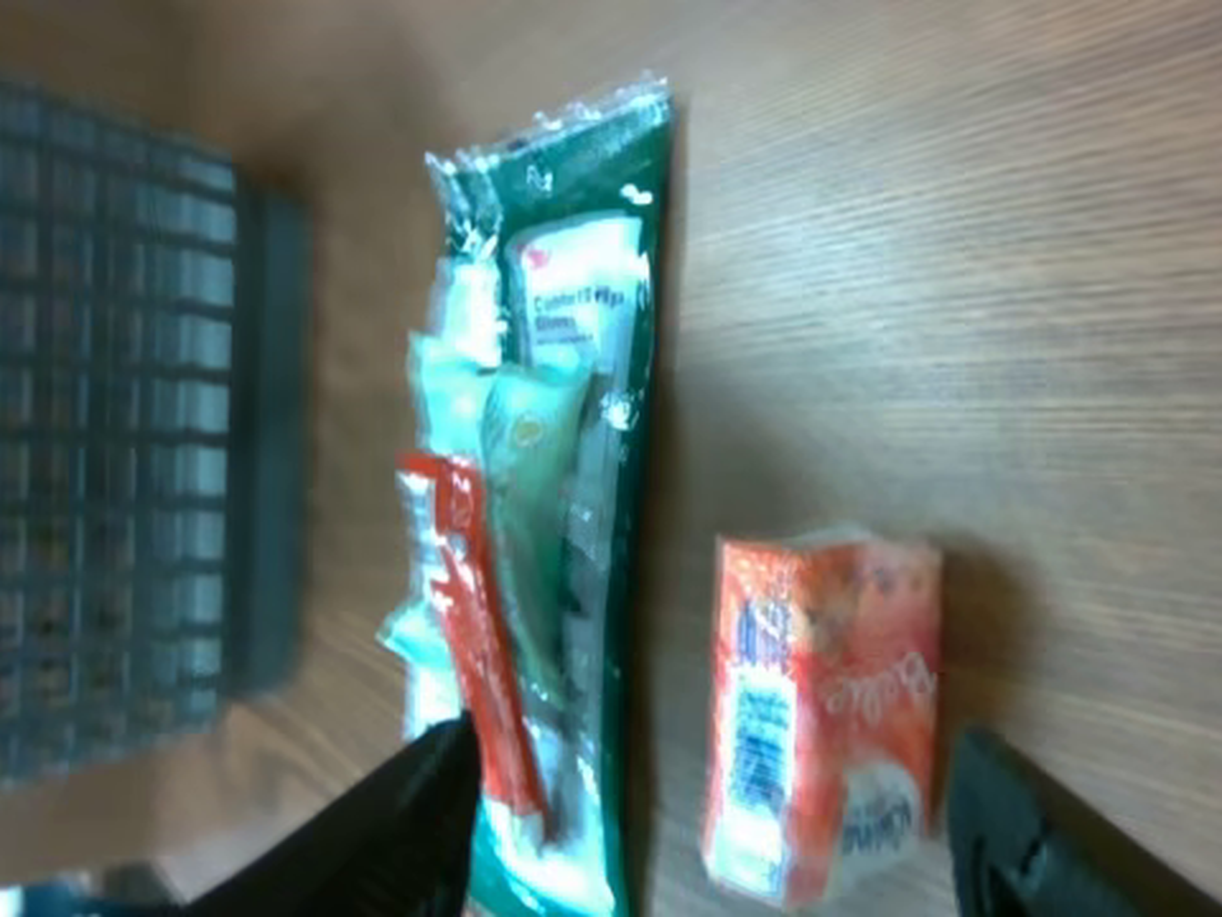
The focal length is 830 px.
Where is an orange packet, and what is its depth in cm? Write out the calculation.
Position in the image: (462, 584)
Endpoints: (439, 458), (518, 821)
Size in pixels = √((518 − 439)² + (821 − 458)²) = 371 px
Real size ≈ 12.4 cm
Distance from the camera = focal length × real size / size in pixels = 830 × 12.4 / 371 = 27.7 cm
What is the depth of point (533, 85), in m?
0.33
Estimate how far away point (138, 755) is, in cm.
75.6
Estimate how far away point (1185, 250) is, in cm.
16.5
